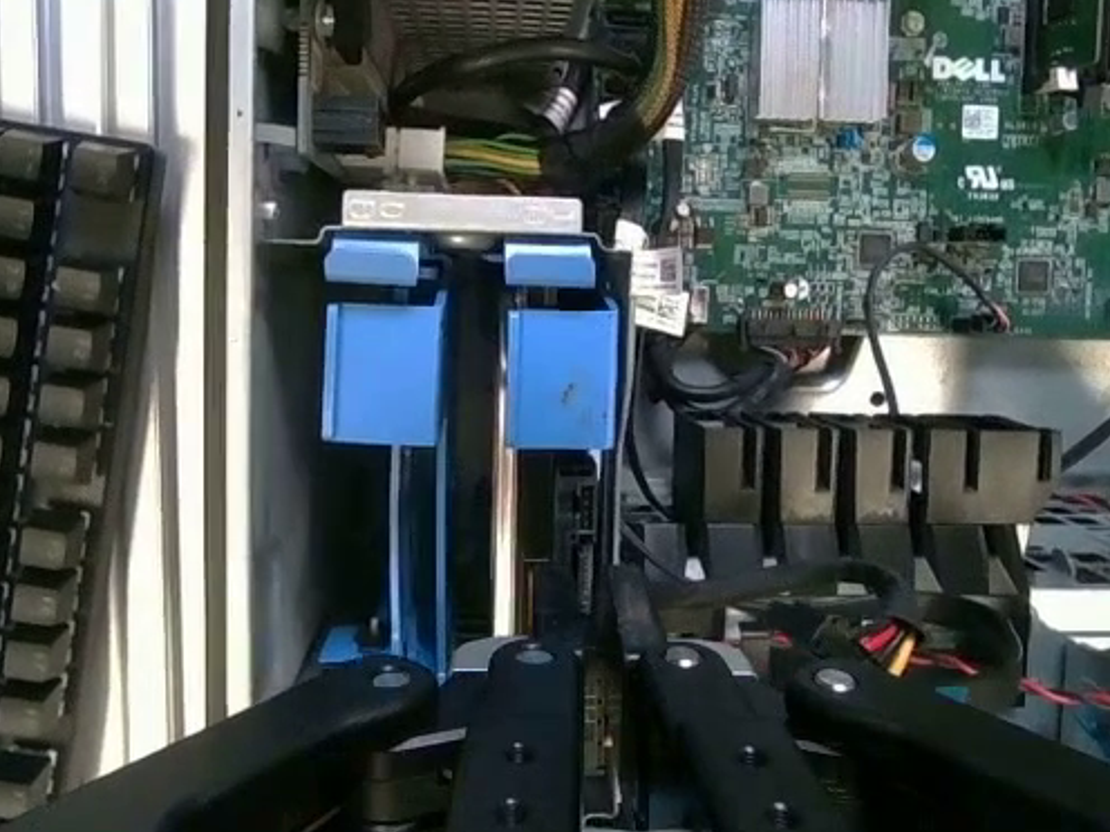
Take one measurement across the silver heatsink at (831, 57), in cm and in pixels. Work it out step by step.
Actual size ~ 4.4 cm
Edges: (757, 57), (887, 57)
Size in the image = 887 - 757 = 130 px
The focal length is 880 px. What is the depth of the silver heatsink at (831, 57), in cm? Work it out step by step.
Depth = focal length * actual size / size in the image = 880 * 4.4 / 130 = 29.8 cm
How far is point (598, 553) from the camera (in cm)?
17.7
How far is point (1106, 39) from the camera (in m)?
0.301
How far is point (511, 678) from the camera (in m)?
0.104
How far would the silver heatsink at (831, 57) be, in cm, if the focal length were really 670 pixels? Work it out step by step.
Depth = focal length * actual size / size in the image = 670 * 4.4 / 130 = 22.7 cm
